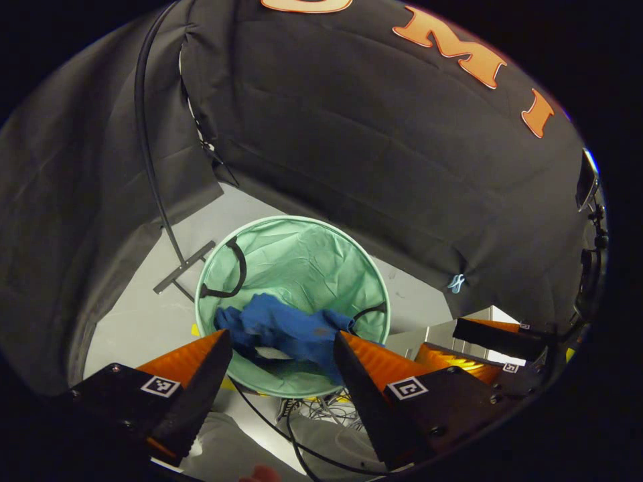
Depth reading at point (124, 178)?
18.9 in
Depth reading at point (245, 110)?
24.0 in
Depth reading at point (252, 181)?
36.8 in
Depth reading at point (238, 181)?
37.2 in
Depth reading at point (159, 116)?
18.1 in
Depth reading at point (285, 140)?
28.1 in
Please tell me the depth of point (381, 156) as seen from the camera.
27.7 in
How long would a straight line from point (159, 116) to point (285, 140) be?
19.5 in
